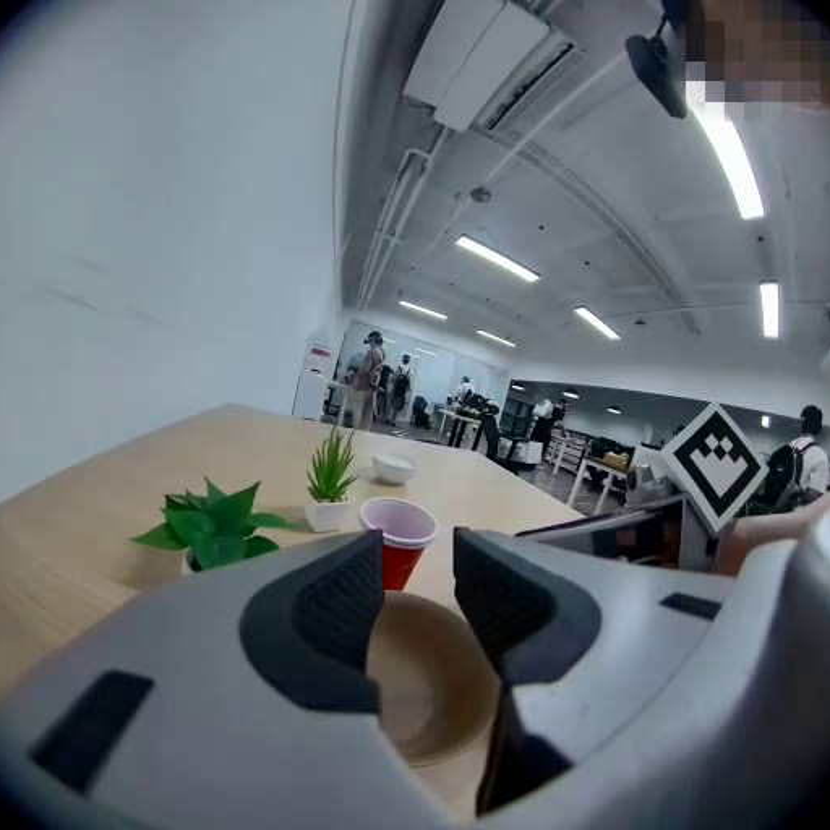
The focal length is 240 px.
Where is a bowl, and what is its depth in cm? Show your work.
Pixel: (393, 467)
Edges: (373, 468), (414, 468)
Span in pixels = 414 - 373 = 41 px
True span ≈ 8.1 cm
Distance = focal length × true span / span in pixels = 240 × 8.1 / 41 = 47.4 cm
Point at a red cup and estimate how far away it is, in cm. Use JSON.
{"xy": [410, 529], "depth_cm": 24.4}
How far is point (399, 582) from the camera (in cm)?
20.4
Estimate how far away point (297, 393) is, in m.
2.428
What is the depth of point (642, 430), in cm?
387.7
